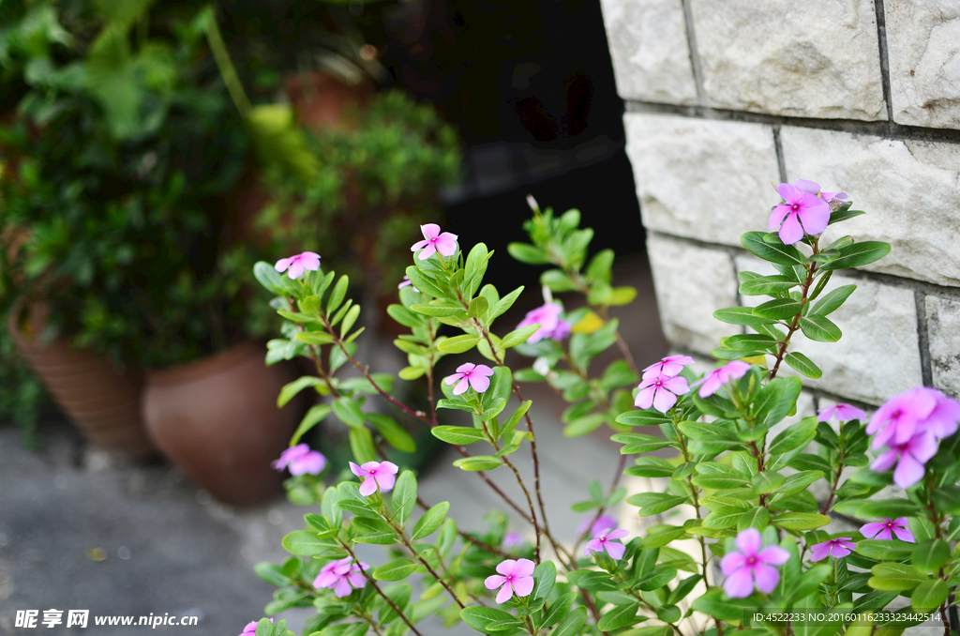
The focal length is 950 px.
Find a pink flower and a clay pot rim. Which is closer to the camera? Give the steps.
Pink flower: at (752, 566), depth: about 54.3 cm
Clay pot rim: at (205, 365), depth: about 141.4 cm
Comparison: 54.3 < 141.4
Closer to the camera: pink flower
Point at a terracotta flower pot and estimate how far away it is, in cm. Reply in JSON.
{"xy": [222, 421], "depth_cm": 139.0}
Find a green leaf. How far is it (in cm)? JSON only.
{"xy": [858, 254], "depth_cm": 61.8}
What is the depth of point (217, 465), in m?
1.413
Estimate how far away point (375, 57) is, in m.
1.719
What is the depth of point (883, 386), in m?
0.730
